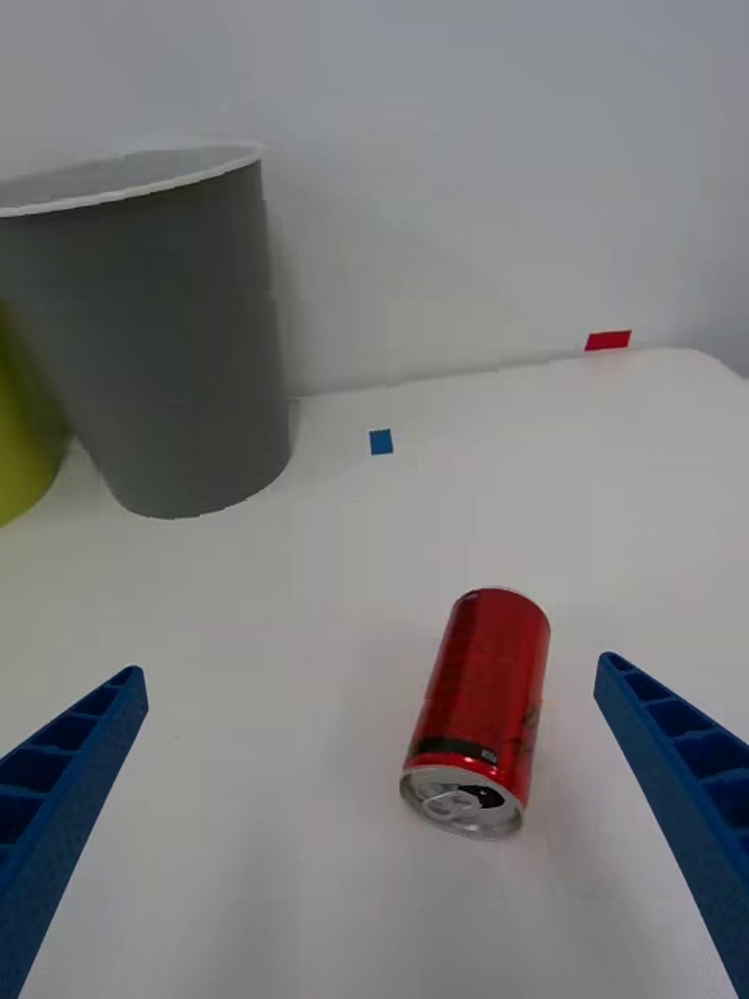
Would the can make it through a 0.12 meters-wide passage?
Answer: Yes
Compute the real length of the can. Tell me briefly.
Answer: That's around 0.111 meters.
